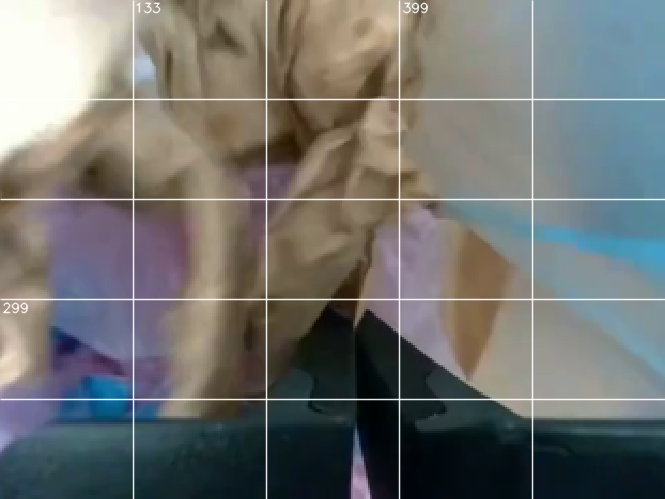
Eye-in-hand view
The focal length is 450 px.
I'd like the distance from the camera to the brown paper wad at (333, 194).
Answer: approx. 13.0 cm
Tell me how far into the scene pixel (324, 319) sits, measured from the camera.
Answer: approx. 9.7 cm
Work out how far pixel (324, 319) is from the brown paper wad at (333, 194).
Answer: approx. 4.5 cm
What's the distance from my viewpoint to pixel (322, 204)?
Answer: approx. 13.0 cm
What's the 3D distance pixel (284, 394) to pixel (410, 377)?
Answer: approx. 2.0 cm
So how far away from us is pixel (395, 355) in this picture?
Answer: approx. 7.9 cm
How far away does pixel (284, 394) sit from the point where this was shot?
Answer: approx. 6.4 cm
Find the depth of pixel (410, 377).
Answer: approx. 7.0 cm
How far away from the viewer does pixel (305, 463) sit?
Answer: approx. 3.4 cm
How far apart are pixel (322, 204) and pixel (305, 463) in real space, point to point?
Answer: approx. 10.0 cm
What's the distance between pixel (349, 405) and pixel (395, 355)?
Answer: approx. 1.8 cm
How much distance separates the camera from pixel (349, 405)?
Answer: approx. 6.3 cm
